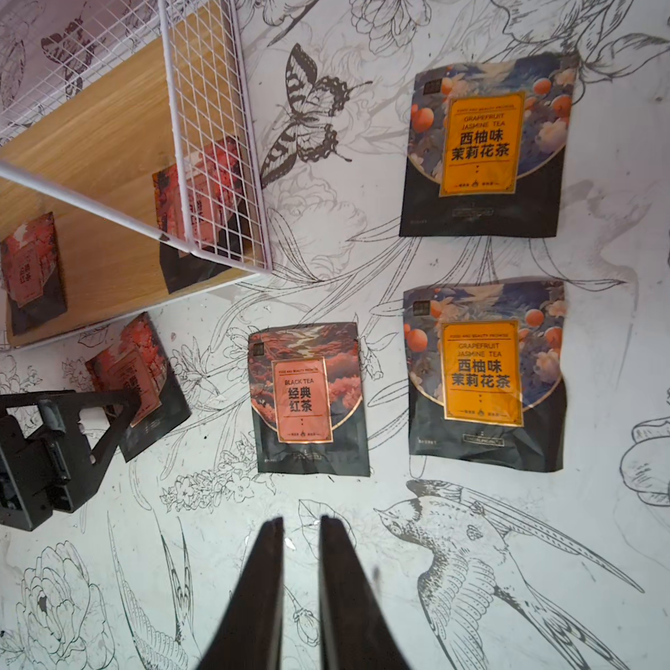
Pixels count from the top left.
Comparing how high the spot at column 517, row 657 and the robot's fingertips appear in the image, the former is lower.
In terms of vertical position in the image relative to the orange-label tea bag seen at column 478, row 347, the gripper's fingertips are further down.
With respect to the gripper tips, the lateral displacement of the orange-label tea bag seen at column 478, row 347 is 93mm right.
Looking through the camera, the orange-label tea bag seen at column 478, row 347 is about 199mm away.
